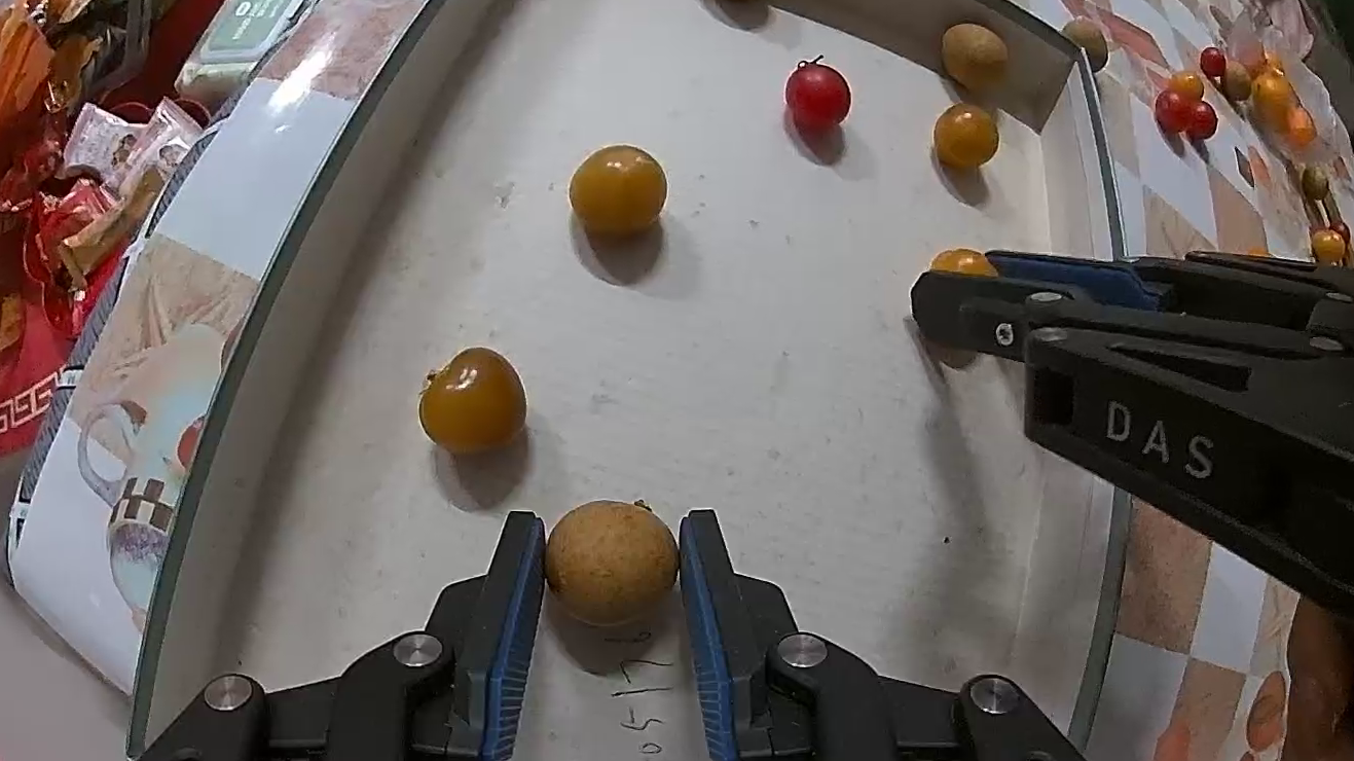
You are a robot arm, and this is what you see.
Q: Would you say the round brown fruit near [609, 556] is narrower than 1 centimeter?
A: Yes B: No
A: B: No
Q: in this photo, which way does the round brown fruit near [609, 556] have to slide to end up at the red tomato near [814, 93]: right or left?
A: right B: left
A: A: right
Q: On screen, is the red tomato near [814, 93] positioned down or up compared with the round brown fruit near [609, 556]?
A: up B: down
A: A: up
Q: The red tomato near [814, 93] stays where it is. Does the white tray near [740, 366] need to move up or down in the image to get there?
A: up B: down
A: A: up
